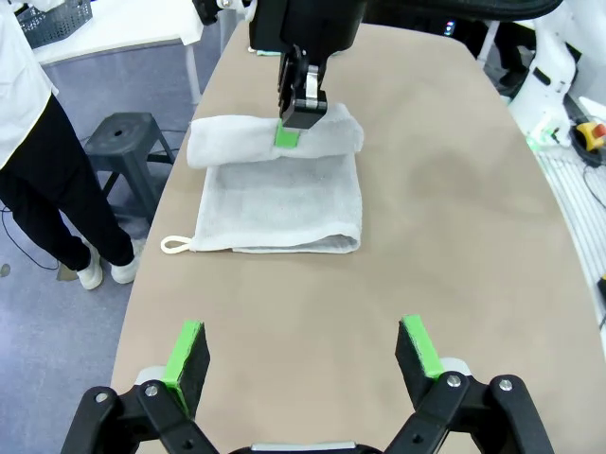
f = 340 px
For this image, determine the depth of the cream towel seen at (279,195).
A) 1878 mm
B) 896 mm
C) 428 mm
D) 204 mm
C) 428 mm

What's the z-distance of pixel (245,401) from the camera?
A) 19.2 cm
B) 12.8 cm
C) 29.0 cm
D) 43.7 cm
C) 29.0 cm

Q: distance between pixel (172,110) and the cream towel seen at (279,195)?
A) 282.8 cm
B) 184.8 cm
B) 184.8 cm

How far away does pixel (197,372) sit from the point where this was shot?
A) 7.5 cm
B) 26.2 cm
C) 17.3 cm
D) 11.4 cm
D) 11.4 cm

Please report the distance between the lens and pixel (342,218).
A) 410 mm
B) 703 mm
A) 410 mm

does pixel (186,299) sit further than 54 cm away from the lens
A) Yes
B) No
B) No

